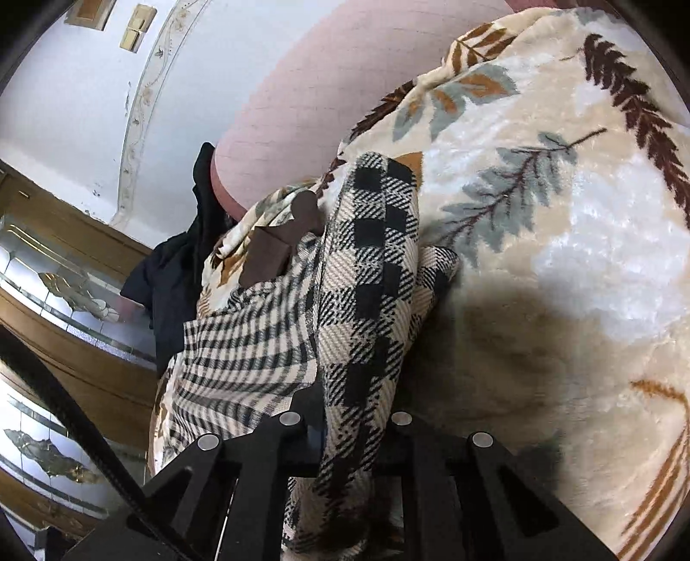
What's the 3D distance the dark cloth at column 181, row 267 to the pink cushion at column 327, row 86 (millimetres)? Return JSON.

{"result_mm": 532}

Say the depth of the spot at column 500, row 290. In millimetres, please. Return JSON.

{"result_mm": 122}

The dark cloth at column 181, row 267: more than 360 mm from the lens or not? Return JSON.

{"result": true}

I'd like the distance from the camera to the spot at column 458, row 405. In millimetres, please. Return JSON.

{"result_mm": 116}

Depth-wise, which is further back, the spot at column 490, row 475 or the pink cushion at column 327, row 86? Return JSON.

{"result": "pink cushion at column 327, row 86"}

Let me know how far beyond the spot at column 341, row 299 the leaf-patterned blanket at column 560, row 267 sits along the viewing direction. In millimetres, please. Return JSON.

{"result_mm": 21}

